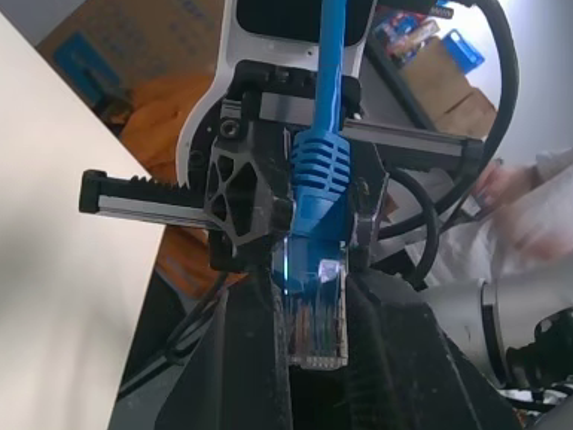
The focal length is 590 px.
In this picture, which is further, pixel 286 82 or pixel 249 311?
pixel 286 82

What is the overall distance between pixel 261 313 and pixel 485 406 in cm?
2.9

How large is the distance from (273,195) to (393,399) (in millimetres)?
49

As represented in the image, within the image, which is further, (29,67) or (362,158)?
(29,67)

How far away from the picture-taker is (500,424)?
6.4cm

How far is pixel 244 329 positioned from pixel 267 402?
1.2cm

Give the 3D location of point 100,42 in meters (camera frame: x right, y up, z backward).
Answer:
(-0.363, 0.337, -1.139)

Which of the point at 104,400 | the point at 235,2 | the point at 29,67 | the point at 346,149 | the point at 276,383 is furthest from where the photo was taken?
the point at 29,67

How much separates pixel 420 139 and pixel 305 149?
0.098 meters

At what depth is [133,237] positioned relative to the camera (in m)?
0.496

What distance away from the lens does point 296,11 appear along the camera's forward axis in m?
0.176

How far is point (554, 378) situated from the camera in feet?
1.044

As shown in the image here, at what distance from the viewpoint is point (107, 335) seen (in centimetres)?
37.6

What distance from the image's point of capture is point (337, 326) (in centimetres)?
9.7

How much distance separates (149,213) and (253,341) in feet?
0.446

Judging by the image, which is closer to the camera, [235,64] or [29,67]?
[235,64]

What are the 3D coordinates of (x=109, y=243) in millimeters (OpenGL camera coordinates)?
(-138, -22, -452)

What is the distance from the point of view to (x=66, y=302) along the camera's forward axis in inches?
14.14

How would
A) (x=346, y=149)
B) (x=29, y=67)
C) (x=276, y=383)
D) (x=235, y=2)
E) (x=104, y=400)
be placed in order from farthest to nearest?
(x=29, y=67) > (x=104, y=400) > (x=235, y=2) > (x=346, y=149) > (x=276, y=383)

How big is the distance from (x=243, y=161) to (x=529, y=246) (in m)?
0.927

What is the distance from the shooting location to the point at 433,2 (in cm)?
17.8

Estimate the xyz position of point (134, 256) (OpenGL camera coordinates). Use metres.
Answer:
(-0.124, -0.034, -0.477)

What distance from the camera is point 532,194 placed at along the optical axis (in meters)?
1.015
